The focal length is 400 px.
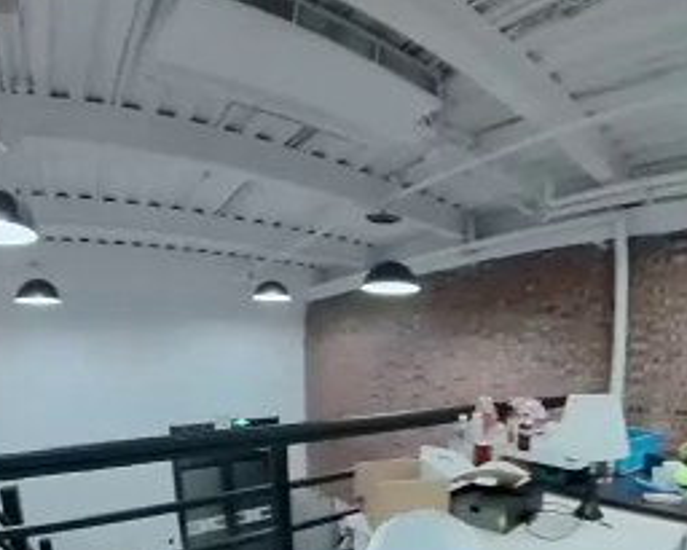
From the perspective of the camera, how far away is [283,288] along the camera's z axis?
19.504ft

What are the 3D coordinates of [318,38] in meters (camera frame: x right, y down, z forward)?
(-0.144, -1.111, 1.928)

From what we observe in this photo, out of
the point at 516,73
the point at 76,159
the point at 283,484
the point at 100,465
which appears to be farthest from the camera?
the point at 76,159

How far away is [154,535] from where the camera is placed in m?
5.294

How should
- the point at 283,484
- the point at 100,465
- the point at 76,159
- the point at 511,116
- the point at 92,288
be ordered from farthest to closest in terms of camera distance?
the point at 92,288 > the point at 76,159 > the point at 511,116 > the point at 283,484 > the point at 100,465

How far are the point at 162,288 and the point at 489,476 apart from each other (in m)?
6.274

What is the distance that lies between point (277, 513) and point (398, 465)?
558 mm

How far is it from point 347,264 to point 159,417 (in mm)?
3709

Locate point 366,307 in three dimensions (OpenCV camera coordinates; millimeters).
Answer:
(342, 483, 6327)

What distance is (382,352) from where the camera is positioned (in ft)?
19.075

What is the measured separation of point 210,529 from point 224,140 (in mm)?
6457

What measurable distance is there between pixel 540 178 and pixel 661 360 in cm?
192.6

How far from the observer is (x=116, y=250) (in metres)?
6.078

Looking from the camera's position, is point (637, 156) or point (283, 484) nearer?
point (283, 484)

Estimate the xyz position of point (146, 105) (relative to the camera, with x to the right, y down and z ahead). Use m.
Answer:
(-1.421, -1.267, 2.963)

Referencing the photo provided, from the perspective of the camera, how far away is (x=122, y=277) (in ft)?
19.835

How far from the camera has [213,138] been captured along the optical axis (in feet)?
10.564

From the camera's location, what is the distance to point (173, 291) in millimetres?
6421

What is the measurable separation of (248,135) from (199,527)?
6.444 metres

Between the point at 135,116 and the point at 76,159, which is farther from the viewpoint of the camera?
the point at 76,159

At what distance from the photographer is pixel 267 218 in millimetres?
5385

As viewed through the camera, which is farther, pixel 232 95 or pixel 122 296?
pixel 122 296

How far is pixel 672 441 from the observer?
2.413 meters
